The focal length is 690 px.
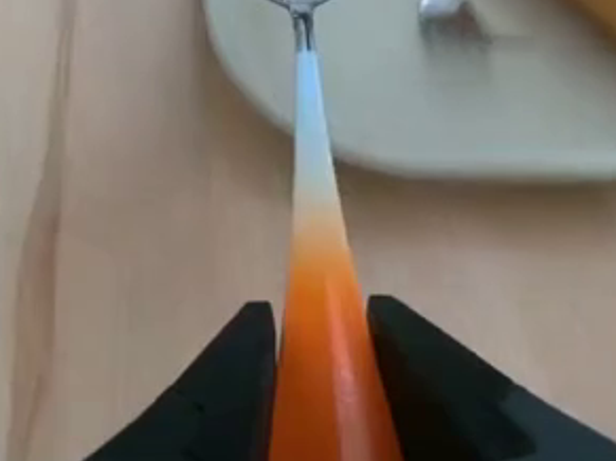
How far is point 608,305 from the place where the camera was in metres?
0.22

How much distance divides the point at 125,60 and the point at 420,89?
10.6 cm

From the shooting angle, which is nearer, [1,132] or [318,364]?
[318,364]

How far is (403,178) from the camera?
23.0 centimetres

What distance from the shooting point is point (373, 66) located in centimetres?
25.2

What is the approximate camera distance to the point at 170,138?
0.716ft

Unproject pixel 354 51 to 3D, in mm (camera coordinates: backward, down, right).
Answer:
(-254, -66, 17)

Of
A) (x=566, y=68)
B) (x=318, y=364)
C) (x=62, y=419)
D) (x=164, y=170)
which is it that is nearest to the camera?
(x=318, y=364)

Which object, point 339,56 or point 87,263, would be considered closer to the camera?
point 87,263

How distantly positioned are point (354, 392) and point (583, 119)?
0.692ft

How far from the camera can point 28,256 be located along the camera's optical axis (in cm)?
18.6

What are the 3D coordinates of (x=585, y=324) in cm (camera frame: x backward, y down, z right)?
(-21.7, 2.8, 8.3)

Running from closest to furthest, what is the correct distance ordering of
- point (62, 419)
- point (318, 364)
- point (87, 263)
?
point (318, 364)
point (62, 419)
point (87, 263)

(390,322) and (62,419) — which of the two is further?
(62,419)

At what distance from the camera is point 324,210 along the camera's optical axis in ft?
0.34

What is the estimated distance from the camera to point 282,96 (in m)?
0.21

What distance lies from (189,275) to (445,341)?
0.12 m

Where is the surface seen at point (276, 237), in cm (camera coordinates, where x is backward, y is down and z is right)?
(-20.8, 0.2, -1.0)

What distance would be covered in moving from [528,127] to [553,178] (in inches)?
1.49

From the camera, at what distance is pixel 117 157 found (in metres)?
0.21

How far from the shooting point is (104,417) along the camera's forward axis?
0.17m

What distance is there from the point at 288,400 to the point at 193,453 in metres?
0.02

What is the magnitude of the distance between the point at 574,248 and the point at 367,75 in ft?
0.30
